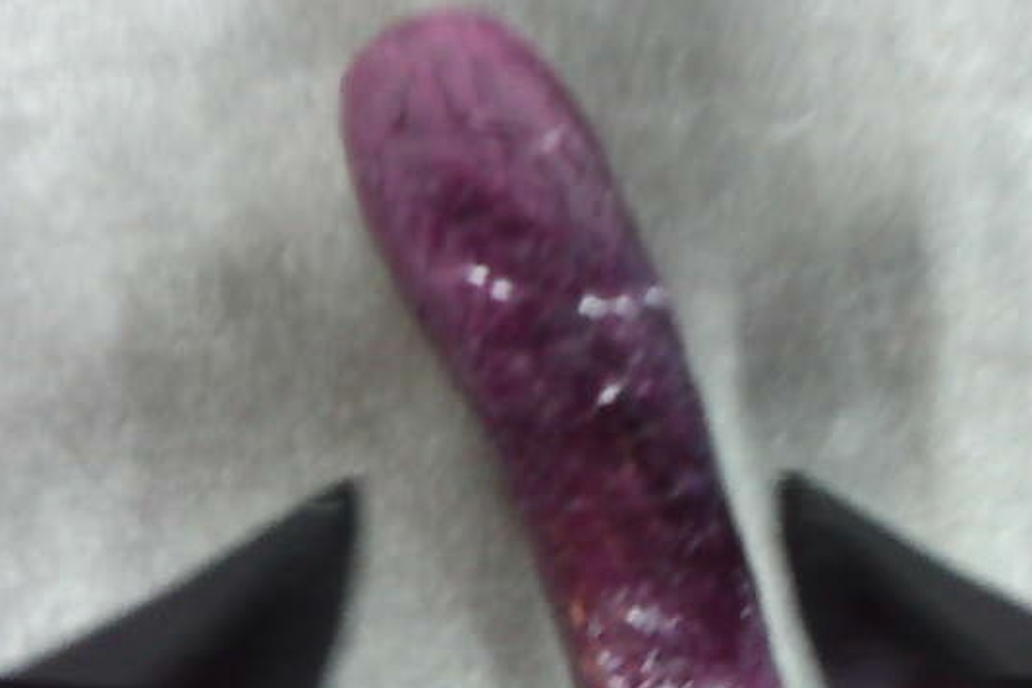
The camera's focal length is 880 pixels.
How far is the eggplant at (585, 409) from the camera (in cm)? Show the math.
Actual span ≈ 3.3 cm
Opposite edges: (497, 449), (685, 364)
Span in pixels = √((685 - 497)² + (449 - 364)²) = 206 px
Depth = focal length × actual span / span in pixels = 880 × 3.3 / 206 = 14.1 cm
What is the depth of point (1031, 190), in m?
0.177
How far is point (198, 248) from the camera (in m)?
0.161
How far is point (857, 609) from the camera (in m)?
0.102
